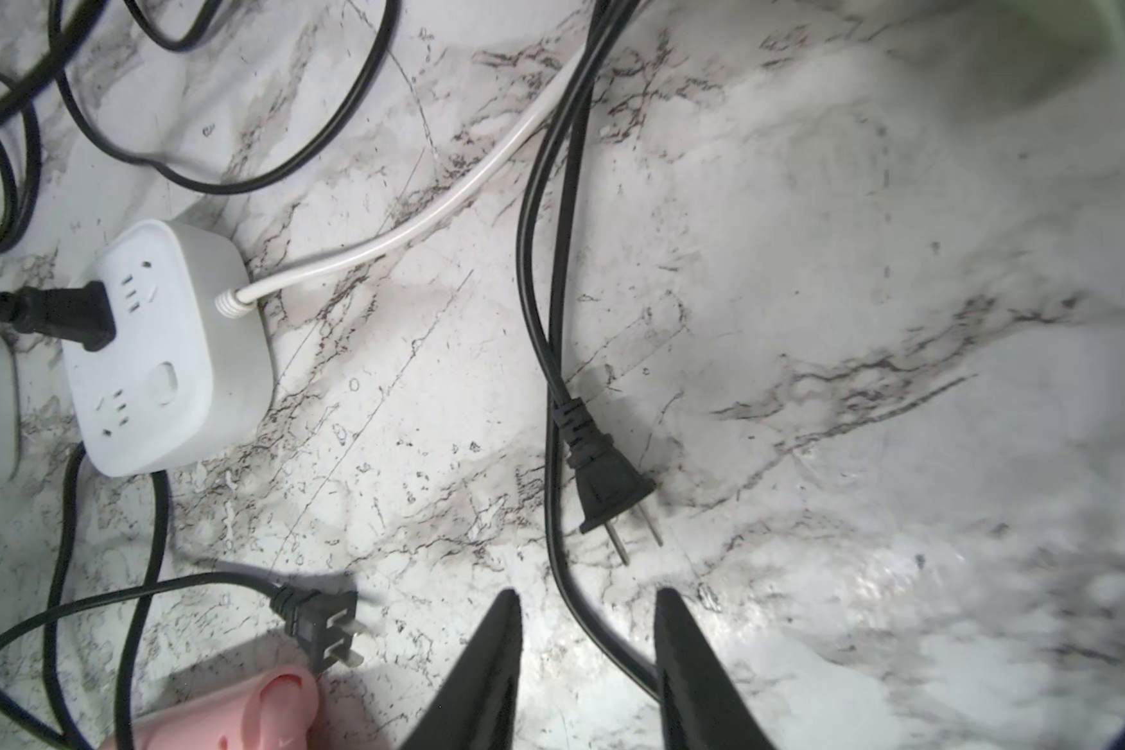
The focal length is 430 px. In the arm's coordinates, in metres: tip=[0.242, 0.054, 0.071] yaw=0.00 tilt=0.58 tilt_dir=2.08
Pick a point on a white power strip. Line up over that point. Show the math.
White power strip: at (171, 394)
Spot straight below the gripper: (645, 533)
Offset right in the image: about -0.203 m
Offset up in the image: about 0.044 m
Image right, in the arm's axes = (cos(yaw), sin(yaw)) = (cos(0.00), sin(0.00)) = (1.000, 0.000)
Image up, in the arm's axes = (-sin(yaw), cos(yaw)) = (0.000, 1.000)
Move = offset right * image right + offset up * image up = -0.203 * (1.000, 0.000) + 0.044 * (0.000, 1.000) = (-0.203, 0.044) m
Target = tip + move = (0.242, 0.054) + (-0.203, 0.044) = (0.039, 0.098) m
Length of the move = sqrt((-0.203)^2 + 0.044^2) = 0.208 m
Lined up before moving (within 0.02 m)? 0.208 >= 0.02, so no
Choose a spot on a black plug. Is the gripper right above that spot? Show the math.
Black plug: at (317, 614)
Spot straight below the gripper: (645, 533)
Offset right in the image: about -0.140 m
Offset up in the image: about -0.043 m
Image right, in the arm's axes = (cos(yaw), sin(yaw)) = (cos(0.00), sin(0.00)) = (1.000, 0.000)
Image up, in the arm's axes = (-sin(yaw), cos(yaw)) = (0.000, 1.000)
Move = offset right * image right + offset up * image up = -0.140 * (1.000, 0.000) + (-0.043) * (0.000, 1.000) = (-0.140, -0.043) m
Target = tip + move = (0.242, 0.054) + (-0.140, -0.043) = (0.102, 0.011) m
Length of the move = sqrt((-0.140)^2 + (-0.043)^2) = 0.146 m
Lined up (within 0.02 m)? 0.146 >= 0.02, so no
